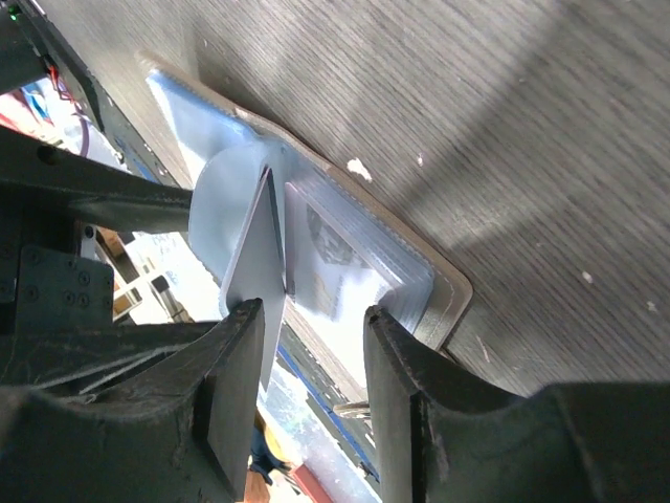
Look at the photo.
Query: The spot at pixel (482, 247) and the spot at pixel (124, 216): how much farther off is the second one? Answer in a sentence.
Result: Behind the spot at pixel (482, 247), at a greater camera distance, sits the spot at pixel (124, 216), by 3 in.
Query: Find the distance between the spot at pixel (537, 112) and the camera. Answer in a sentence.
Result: The z-distance from the camera to the spot at pixel (537, 112) is 3 in.
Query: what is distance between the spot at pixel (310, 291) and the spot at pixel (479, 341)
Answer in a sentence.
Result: Measured point to point, the spot at pixel (310, 291) and the spot at pixel (479, 341) are 3 in apart.
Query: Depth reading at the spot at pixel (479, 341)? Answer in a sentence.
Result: From the viewpoint of this photo, the spot at pixel (479, 341) is 5 in away.
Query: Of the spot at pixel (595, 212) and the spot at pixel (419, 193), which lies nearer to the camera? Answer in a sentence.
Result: Depth-wise, of the spot at pixel (595, 212) and the spot at pixel (419, 193), the nearer is the spot at pixel (595, 212).
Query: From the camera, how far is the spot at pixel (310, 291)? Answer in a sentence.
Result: Measured from the camera, the spot at pixel (310, 291) is 7 in away.
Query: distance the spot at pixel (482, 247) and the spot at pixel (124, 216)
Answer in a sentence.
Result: A straight line from the spot at pixel (482, 247) to the spot at pixel (124, 216) would be 6 in long.
